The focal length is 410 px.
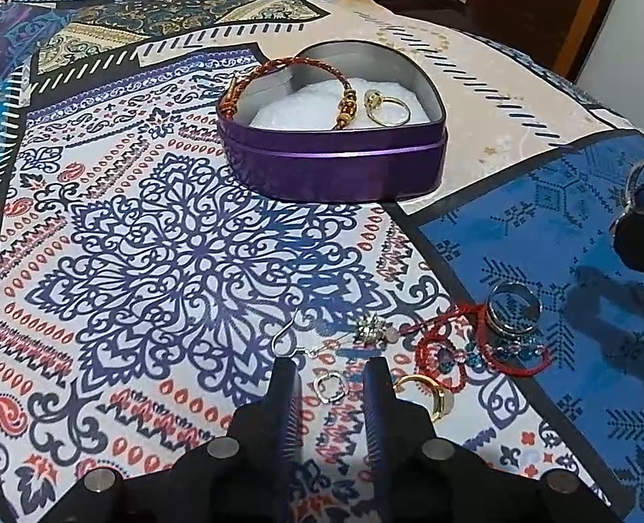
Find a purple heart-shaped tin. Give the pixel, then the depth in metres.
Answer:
[345,165], 0.155 metres

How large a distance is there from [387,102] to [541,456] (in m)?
0.159

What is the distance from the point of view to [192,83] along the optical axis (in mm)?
231

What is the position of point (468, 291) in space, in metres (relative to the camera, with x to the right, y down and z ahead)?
(0.053, 0.011, 0.142)

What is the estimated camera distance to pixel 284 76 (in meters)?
0.188

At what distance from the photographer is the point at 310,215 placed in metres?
0.167

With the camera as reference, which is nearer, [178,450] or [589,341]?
[178,450]

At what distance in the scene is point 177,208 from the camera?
0.559 ft

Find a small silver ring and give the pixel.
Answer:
[328, 386]

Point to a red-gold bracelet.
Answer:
(278, 68)

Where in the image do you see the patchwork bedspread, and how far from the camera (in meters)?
[172,265], 0.153 meters

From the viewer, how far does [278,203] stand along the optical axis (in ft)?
0.571

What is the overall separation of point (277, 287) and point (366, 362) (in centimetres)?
4.5

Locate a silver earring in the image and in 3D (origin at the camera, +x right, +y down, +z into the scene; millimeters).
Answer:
(288, 338), at (-11, 25, 135)

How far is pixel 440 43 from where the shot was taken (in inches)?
10.21

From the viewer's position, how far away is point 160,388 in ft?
0.354

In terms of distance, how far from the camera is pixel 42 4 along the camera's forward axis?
0.422 metres

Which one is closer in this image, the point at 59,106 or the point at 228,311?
the point at 228,311

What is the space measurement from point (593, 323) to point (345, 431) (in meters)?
0.100

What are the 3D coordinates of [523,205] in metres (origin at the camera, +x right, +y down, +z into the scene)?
(0.088, -0.025, 0.163)

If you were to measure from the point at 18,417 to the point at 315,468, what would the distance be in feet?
0.292

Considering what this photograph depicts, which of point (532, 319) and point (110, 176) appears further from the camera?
point (110, 176)

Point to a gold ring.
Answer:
(387, 106)
